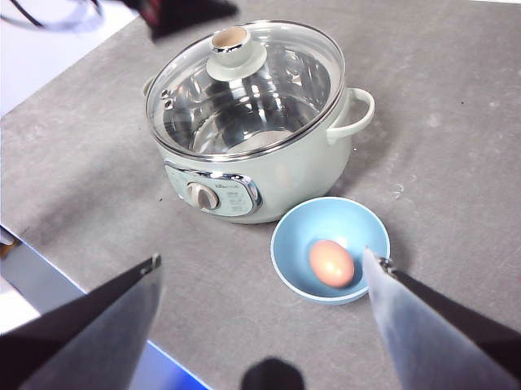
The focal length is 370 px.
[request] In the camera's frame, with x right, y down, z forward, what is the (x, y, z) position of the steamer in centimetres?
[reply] (1.9, -2.1, 38.8)
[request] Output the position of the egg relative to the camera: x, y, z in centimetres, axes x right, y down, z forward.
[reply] (6.7, 7.2, 37.9)
